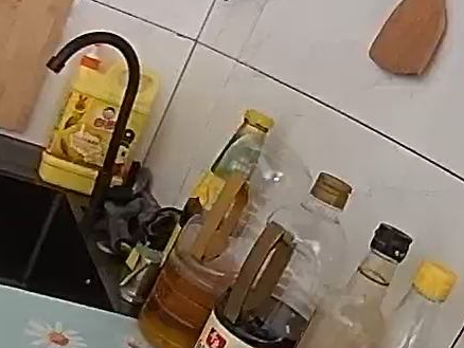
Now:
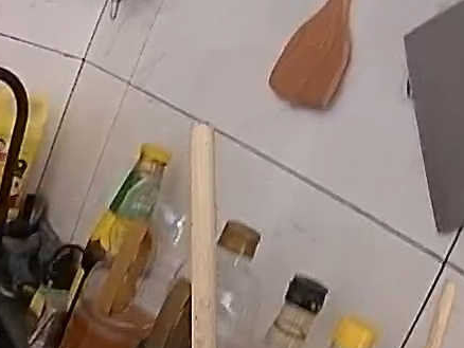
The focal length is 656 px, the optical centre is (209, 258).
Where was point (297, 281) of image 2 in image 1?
[382, 230]
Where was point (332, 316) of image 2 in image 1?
[413, 263]
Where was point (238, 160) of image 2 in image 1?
[337, 127]
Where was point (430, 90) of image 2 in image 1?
out of view
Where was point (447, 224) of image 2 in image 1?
out of view
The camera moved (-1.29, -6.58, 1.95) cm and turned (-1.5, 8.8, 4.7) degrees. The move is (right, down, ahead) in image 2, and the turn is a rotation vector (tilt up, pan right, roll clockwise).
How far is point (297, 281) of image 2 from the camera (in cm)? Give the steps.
Same point in image 1: (382, 230)
Lens distortion: too large to triangulate
Depth ≈ 52.6 cm
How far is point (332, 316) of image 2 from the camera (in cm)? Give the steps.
Same point in image 1: (413, 263)
Lens distortion: too large to triangulate
Depth ≈ 56.3 cm
